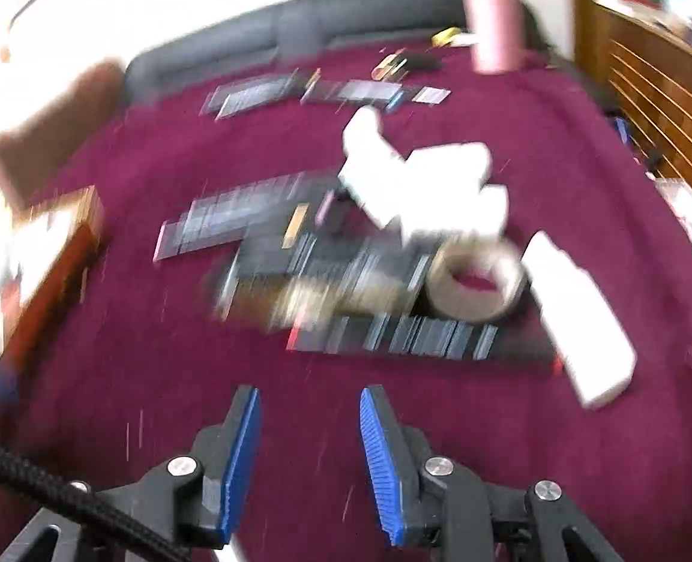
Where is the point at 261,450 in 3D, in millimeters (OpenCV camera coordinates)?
(-39, 80, 158)

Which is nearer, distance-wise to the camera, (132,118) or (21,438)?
(21,438)

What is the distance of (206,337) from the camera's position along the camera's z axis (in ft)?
0.694

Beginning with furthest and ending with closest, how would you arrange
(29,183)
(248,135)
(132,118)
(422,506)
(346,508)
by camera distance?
(29,183)
(132,118)
(248,135)
(346,508)
(422,506)

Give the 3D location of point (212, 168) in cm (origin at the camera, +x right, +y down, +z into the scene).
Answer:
(-14.2, -12.5, 37.0)

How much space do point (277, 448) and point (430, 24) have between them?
4.953 feet

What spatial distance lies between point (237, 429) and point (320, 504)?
7.6 centimetres

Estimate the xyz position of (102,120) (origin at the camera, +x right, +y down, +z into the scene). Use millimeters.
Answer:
(-1140, -799, 1367)

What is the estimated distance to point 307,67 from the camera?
570mm

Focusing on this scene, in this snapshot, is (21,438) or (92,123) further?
(92,123)

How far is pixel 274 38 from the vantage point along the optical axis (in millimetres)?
1242

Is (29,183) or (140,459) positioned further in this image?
(29,183)

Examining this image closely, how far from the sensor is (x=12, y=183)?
95.2 cm

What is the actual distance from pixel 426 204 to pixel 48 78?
2.609 m

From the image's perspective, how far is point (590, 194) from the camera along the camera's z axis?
23.5cm

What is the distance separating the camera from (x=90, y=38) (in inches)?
53.20

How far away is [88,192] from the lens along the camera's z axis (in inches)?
17.36

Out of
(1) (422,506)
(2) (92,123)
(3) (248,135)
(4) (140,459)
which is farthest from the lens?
(2) (92,123)

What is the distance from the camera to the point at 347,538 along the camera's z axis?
12.4 centimetres

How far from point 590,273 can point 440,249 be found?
98mm

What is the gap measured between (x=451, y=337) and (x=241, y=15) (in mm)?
1682

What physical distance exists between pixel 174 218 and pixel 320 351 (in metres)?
0.217

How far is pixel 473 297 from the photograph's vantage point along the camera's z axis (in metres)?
0.182
